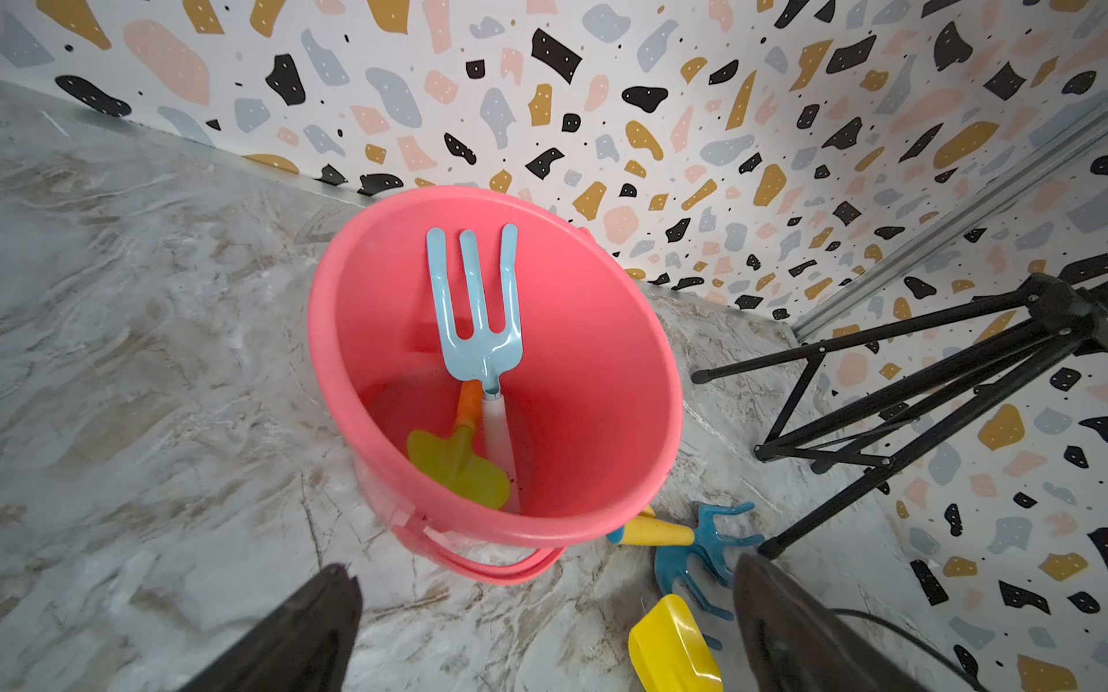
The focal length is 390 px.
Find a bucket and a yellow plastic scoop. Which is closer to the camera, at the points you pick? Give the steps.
Bucket: pixel (590, 390), depth ~ 31.0 cm
Yellow plastic scoop: pixel (448, 459), depth ~ 26.4 cm
Depths: 26.4 < 31.0
Answer: yellow plastic scoop
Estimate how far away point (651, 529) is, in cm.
35.5
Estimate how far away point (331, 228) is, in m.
0.408
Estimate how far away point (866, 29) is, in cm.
38.7
